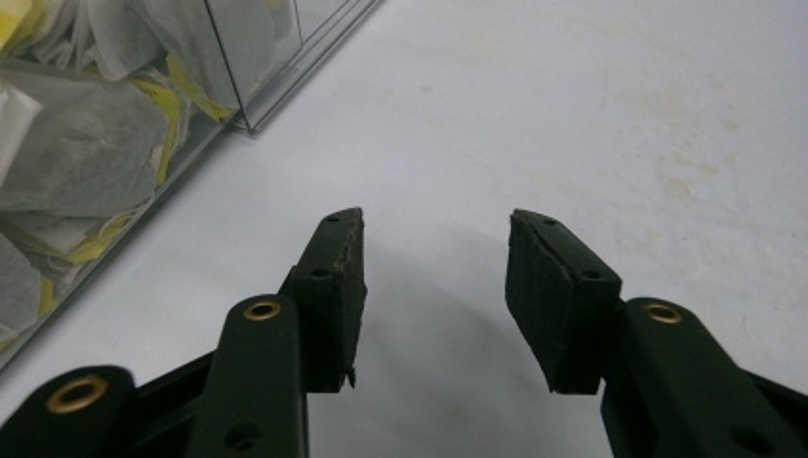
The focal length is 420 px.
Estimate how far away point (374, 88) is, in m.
0.174
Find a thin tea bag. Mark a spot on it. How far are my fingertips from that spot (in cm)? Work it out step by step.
Where the fingertips would meet: pixel (436, 252), depth ≈ 11.2 cm
Thin tea bag: pixel (82, 172), depth ≈ 10.6 cm
Ahead = object depth − fingertip depth = 10.6 − 11.2 = -0.6 cm
Right of the fingertips ≈ -9.1 cm
Down from the fingertips ≈ -2.1 cm
Straight-line distance = √(ahead² + right² + down²) = √((-0.6)² + (-9.1)² + (-2.1)²) = 9.4 cm
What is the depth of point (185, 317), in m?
0.115
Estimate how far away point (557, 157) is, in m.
0.155
